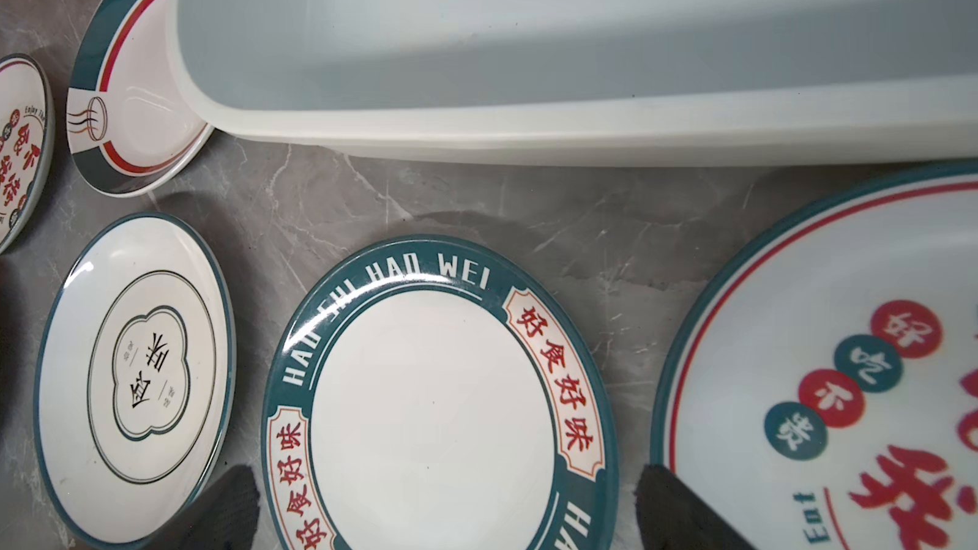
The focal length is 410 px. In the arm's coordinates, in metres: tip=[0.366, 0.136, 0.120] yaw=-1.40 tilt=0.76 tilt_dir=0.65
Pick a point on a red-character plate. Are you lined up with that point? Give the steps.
Red-character plate: pixel (888, 403)
Spot straight below the gripper: (530, 412)
Error right in the picture ≈ 0.123 m
Error up in the picture ≈ 0.010 m
Picture right, in the arm's axes = (cos(yaw), sin(yaw)) = (cos(-1.40), sin(-1.40)) = (0.170, -0.985)
Picture up, in the arm's axes = (-sin(yaw), cos(yaw)) = (0.985, 0.170)
Move = error right × picture right + error up × picture up = 0.123 × (0.170, -0.985) + 0.010 × (0.985, 0.170) = (0.031, -0.119) m
Goal = tip + move = (0.366, 0.136) + (0.031, -0.119) = (0.397, 0.017) m
Length of the move = √(0.031² + (-0.119)²) = 0.123 m
Lined up (within 0.02 m)? 0.123 ≥ 0.02, so no
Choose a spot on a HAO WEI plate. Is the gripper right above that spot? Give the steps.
HAO WEI plate: pixel (437, 429)
Spot straight below the gripper: (530, 412)
Error right in the picture ≈ -0.046 m
Error up in the picture ≈ -0.010 m
Picture right, in the arm's axes = (cos(yaw), sin(yaw)) = (cos(-1.40), sin(-1.40)) = (0.170, -0.985)
Picture up, in the arm's axes = (-sin(yaw), cos(yaw)) = (0.985, 0.170)
Move = error right × picture right + error up × picture up = -0.046 × (0.170, -0.985) + (-0.010) × (0.985, 0.170) = (-0.018, 0.044) m
Goal = tip + move = (0.366, 0.136) + (-0.018, 0.044) = (0.348, 0.180) m
Length of the move = √((-0.018)² + 0.044²) = 0.048 m
Lined up (within 0.02 m)? 0.048 ≥ 0.02, so no
